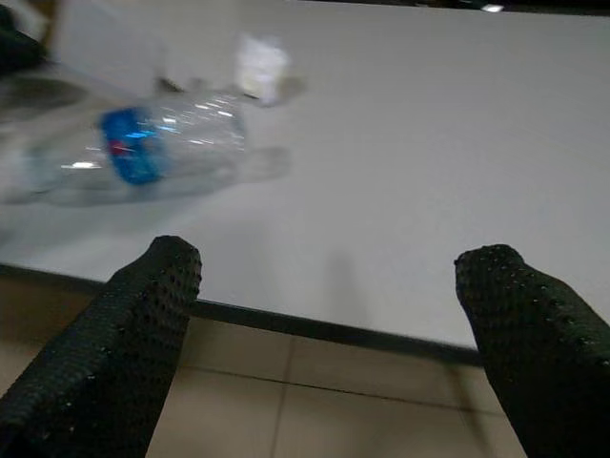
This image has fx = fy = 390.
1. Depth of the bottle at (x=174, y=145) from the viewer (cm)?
26 cm.
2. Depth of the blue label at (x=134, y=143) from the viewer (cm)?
25 cm.
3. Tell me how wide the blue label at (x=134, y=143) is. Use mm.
33 mm.
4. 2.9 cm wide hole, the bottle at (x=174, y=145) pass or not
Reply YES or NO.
NO.
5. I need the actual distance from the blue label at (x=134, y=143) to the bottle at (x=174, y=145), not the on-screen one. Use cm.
3 cm.
